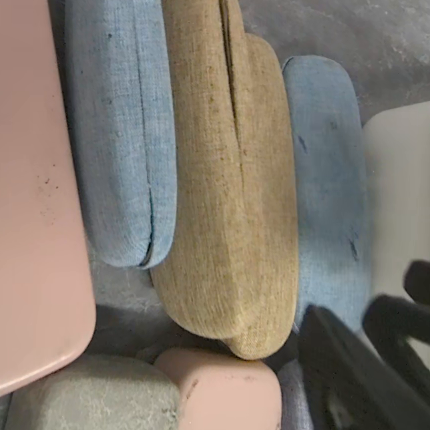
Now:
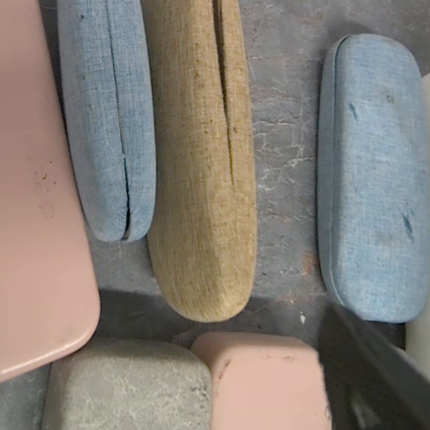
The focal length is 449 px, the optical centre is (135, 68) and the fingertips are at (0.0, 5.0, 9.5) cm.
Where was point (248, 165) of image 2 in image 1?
[255, 186]
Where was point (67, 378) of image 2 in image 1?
[41, 399]
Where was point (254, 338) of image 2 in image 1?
[219, 358]
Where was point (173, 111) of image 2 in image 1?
[185, 135]
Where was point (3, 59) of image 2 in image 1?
[11, 54]
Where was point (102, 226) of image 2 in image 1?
[121, 255]
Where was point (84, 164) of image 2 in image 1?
[105, 191]
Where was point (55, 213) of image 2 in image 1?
[56, 221]
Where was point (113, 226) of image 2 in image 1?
[133, 256]
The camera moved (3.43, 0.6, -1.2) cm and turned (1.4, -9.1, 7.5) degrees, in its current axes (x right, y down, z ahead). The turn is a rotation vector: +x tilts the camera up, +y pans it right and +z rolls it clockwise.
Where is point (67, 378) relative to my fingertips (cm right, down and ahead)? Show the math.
Same point in image 1: (41, 399)
Lens distortion: small
With the camera's turn undone = (41, 399) rotated by (-1.4, 9.1, -7.5) degrees = (157, 417)
Parallax in x = 157 - 67 = 90 px
Pixels from centre = 157 - 135 = 22 px
Depth = (focal length · move right - pixels from centre · move ahead) / parallax = (449 · 3.43 - 22 · (-1.2)) / 90 = (1540.07 - (-26.4)) / 90 = 1566.47 / 90 = 17.4 cm
Right of the camera ≈ -2.6 cm
Down from the camera ≈ 11.2 cm
Offset = (right, down, depth) - fingertips = (-2.6, 11.2, 17.4) - (0.0, 5.0, 9.5) = (-2.6, 6.2, 7.9) cm
Between the fingers? no
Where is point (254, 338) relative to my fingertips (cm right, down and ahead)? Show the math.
Same point in image 1: (219, 358)
Lens distortion: small
With the camera's turn undone = (219, 358) rotated by (-1.4, 9.1, -7.5) degrees = (339, 370)
Parallax in x = 339 - 254 = 85 px
Pixels from centre = 339 - 135 = 204 px
Depth = (focal length · move right - pixels from centre · move ahead) / parallax = (449 · 3.43 - 204 · (-1.2)) / 85 = (1540.07 - (-244.8)) / 85 = 1784.87 / 85 = 21.0 cm
Right of the camera ≈ 5.6 cm
Down from the camera ≈ 11.9 cm
Offset = (right, down, depth) - fingertips = (5.6, 11.9, 21.0) - (0.0, 5.0, 9.5) = (5.6, 6.9, 11.5) cm
Between the fingers? no
